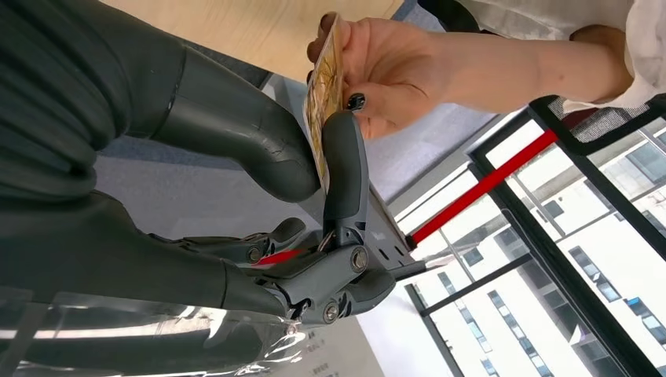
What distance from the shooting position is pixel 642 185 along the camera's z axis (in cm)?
254.6

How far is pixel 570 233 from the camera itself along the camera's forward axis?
113.09 inches

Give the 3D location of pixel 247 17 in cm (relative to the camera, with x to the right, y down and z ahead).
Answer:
(-10.7, -22.3, 42.7)

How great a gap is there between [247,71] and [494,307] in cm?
311.3

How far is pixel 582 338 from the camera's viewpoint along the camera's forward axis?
2.730 meters

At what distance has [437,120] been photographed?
254.7 centimetres

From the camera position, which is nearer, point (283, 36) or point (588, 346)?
point (283, 36)

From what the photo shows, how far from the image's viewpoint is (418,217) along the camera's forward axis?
12.851 ft

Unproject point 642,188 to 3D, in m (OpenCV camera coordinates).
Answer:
(2.356, -0.031, 2.538)

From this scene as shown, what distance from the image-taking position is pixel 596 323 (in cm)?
242.5

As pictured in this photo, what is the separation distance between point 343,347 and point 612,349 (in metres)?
1.994

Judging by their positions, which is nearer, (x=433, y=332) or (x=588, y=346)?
(x=588, y=346)

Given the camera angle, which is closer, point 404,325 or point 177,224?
point 177,224

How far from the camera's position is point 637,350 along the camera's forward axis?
2.270m

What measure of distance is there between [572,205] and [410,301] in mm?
1836

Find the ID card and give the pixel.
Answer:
(324,86)

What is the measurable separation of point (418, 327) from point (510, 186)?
1.707m

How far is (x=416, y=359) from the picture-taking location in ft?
10.369
